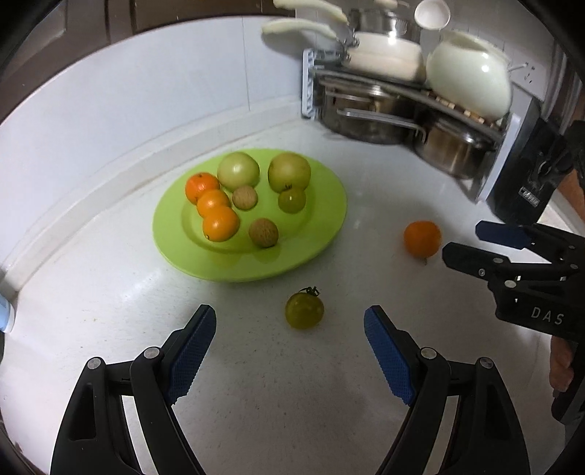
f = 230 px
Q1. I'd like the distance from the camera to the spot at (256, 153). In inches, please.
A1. roughly 12 in

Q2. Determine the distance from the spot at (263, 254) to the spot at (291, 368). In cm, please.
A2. roughly 10 cm

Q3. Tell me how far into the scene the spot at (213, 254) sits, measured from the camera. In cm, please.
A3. roughly 20 cm

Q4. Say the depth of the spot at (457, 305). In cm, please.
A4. roughly 17 cm

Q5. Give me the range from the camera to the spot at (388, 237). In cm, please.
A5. roughly 23 cm

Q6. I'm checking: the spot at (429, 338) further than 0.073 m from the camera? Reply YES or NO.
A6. YES

